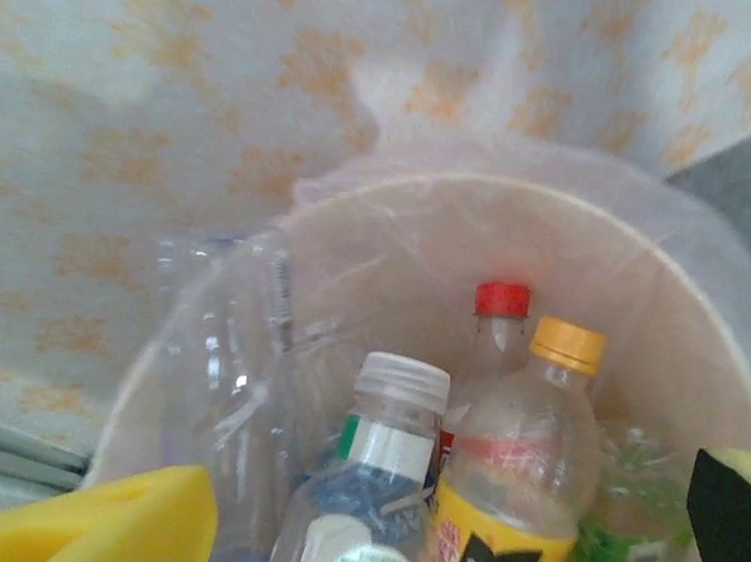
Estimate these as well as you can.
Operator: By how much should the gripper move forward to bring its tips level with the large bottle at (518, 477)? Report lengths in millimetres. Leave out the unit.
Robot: 104
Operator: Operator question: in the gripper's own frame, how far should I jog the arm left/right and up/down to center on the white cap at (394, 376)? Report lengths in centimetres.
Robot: left 2.3, down 7.6
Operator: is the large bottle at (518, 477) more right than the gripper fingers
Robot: Yep
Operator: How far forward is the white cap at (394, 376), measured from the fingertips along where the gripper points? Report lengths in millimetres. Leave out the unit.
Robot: 128
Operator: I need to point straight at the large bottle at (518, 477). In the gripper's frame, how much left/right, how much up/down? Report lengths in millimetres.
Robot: right 28, down 108
